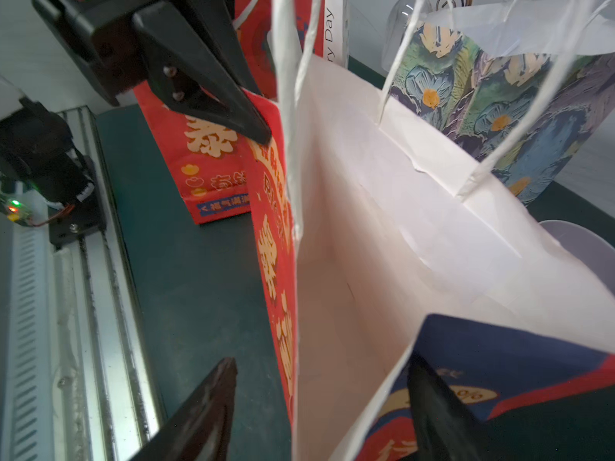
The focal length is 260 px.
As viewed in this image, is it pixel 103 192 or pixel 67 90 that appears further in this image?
pixel 67 90

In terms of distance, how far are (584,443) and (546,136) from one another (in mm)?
301

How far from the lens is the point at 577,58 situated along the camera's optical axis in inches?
7.41

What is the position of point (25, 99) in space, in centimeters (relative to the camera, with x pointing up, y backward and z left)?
(15.9, -35.0, 36.6)

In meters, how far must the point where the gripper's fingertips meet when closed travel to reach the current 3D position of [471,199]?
0.096

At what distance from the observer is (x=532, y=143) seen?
25.6cm

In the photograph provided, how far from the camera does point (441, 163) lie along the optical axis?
0.406 feet

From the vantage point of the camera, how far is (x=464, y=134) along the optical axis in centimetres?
22.2

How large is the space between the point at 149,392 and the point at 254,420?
0.123 metres

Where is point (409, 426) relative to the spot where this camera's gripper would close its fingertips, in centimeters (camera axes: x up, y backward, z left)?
(-3.7, -2.4, -4.3)

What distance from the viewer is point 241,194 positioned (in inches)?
15.97

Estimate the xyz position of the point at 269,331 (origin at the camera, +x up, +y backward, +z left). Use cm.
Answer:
(-11.9, -33.5, 4.7)

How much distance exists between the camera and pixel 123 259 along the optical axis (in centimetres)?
39.8

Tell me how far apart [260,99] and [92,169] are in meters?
0.515

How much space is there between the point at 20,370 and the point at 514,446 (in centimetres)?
54.6

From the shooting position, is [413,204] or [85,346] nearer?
[413,204]

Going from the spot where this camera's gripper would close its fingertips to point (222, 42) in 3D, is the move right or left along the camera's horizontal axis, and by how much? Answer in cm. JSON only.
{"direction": "left", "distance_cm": 5.3}

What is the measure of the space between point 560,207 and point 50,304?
32.26 inches

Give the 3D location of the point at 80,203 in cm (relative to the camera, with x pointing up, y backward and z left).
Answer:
(4.3, -44.6, 37.5)

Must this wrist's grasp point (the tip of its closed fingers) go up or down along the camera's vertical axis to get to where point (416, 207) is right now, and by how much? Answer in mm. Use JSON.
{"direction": "up", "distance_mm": 61}

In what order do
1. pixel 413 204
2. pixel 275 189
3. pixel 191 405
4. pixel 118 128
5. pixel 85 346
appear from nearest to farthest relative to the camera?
1. pixel 191 405
2. pixel 413 204
3. pixel 275 189
4. pixel 85 346
5. pixel 118 128

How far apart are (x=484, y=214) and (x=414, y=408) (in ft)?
0.262

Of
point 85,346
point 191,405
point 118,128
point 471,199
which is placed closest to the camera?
point 191,405

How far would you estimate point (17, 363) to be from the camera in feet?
1.050

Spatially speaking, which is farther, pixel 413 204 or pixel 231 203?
pixel 231 203

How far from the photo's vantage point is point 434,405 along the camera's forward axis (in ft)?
0.245

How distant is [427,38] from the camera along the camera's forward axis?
0.225 metres
